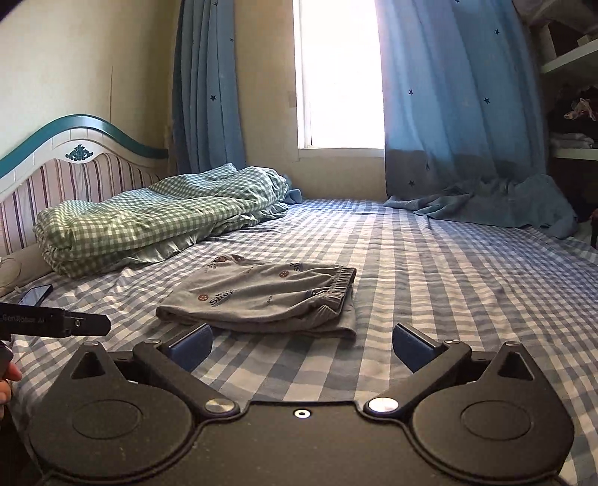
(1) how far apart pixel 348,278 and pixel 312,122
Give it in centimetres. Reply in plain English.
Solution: About 133.5 centimeters, straight-line.
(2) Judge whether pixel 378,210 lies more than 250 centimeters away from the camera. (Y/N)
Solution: N
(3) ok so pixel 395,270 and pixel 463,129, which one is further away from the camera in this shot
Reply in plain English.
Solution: I think pixel 463,129.
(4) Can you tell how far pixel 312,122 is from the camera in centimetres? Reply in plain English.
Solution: Maybe 147.9 centimeters.
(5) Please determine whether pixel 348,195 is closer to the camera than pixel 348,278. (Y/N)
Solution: N
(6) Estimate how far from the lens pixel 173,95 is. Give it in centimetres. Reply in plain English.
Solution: I'd say 136.8 centimeters.
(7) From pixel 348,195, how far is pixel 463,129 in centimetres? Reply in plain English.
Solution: Roughly 74.2 centimeters.
